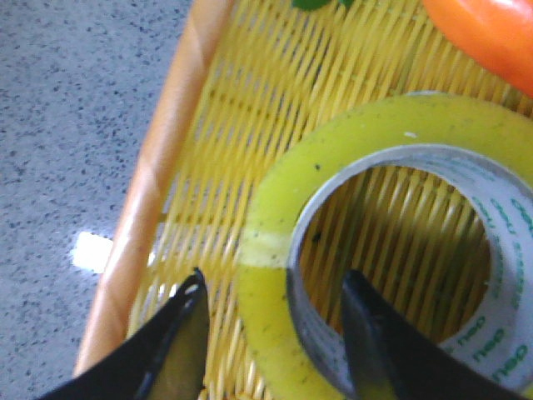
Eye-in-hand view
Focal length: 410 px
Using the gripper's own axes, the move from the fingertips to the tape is 60 mm to the right, 42 mm up and 21 mm forward.
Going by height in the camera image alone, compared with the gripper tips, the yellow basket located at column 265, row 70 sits higher.
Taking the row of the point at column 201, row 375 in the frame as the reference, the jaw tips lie above it.
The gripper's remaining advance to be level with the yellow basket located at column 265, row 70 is 69 mm.
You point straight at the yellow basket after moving 2 mm to the left and 59 mm up.
